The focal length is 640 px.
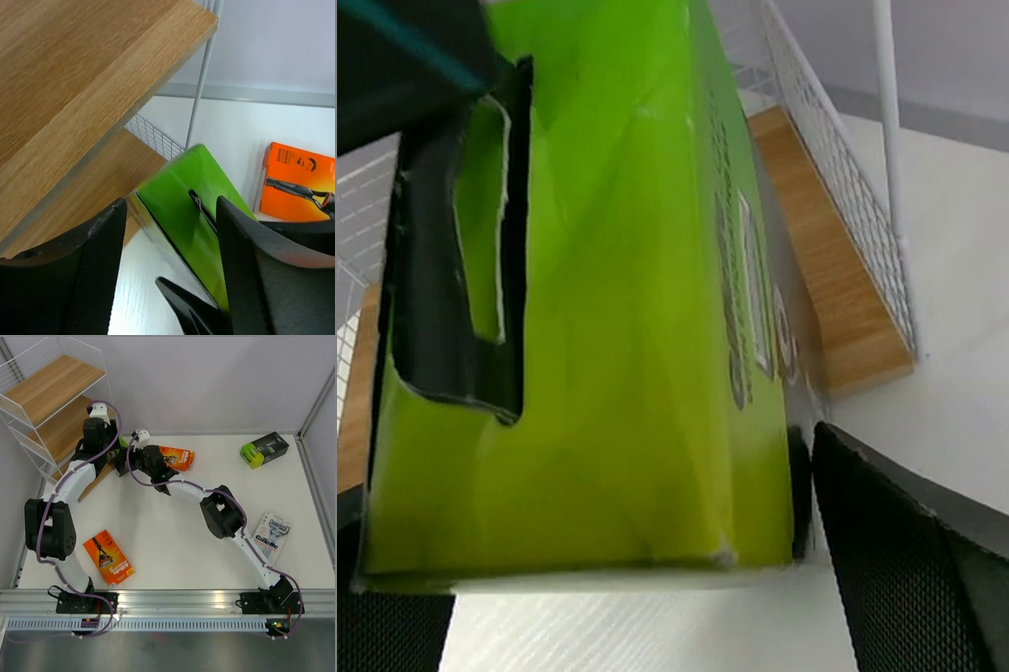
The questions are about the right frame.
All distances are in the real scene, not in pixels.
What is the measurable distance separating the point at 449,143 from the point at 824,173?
0.888 ft

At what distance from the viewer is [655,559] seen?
6.7 centimetres

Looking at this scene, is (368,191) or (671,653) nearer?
(671,653)

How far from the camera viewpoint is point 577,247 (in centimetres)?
8.3

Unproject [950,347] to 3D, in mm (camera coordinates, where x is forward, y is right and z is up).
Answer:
(264, 113, -5)

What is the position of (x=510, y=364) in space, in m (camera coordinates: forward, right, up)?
(0.079, -0.020, -0.003)

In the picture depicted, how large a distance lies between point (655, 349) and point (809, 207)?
0.261 meters

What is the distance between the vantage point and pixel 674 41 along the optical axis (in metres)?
0.093

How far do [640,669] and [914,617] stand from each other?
16.9 cm

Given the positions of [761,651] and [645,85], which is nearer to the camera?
[645,85]

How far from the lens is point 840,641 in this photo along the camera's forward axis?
21.7 cm

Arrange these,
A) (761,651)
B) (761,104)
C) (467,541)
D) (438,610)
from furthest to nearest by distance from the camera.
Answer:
1. (761,104)
2. (761,651)
3. (438,610)
4. (467,541)

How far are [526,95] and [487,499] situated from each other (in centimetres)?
5.8

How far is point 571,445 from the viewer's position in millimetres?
75

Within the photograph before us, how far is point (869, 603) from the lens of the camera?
0.114 metres

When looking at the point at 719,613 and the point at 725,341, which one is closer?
the point at 725,341

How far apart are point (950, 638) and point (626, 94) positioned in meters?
0.085

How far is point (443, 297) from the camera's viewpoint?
7.4cm

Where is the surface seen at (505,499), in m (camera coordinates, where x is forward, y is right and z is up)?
(0.074, -0.020, -0.019)

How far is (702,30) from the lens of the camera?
4.11 inches

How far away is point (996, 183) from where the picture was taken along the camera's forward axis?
0.300m

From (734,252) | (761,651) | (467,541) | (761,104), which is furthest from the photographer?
(761,104)
